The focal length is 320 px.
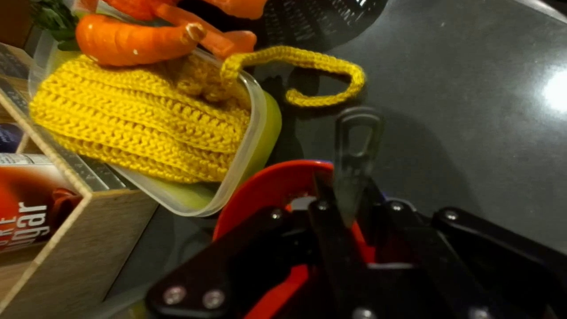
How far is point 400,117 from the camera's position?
0.25 metres

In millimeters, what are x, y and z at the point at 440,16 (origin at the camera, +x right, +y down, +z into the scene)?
(114, -104, 237)

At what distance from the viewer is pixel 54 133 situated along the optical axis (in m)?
0.25

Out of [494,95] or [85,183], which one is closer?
[494,95]

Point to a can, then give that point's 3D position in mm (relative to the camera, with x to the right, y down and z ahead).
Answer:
[26,222], at (-184, 45, 233)

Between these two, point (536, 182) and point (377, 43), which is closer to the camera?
point (536, 182)

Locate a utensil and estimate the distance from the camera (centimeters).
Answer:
(351, 177), 14.0 centimeters

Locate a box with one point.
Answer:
(106, 239)

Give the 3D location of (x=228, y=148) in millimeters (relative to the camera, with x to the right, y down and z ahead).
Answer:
(-39, -8, 229)

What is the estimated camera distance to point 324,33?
27.0 centimetres

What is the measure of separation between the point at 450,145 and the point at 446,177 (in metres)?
0.02

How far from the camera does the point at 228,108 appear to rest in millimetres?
254

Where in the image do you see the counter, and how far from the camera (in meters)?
(465, 133), 0.229 meters

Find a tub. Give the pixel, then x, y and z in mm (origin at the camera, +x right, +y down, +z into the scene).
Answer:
[263,137], at (-14, -16, 231)

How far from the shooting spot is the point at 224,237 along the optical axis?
0.11m

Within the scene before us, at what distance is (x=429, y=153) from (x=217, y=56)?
0.17 m

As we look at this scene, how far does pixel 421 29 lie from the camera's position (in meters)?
0.24

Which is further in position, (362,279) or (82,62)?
(82,62)

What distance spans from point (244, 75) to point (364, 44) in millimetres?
102

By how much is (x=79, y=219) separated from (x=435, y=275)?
255mm

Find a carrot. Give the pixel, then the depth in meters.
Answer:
(137, 42), 0.223 meters

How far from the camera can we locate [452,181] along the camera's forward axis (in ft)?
0.76

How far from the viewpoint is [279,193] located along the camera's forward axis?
260 mm
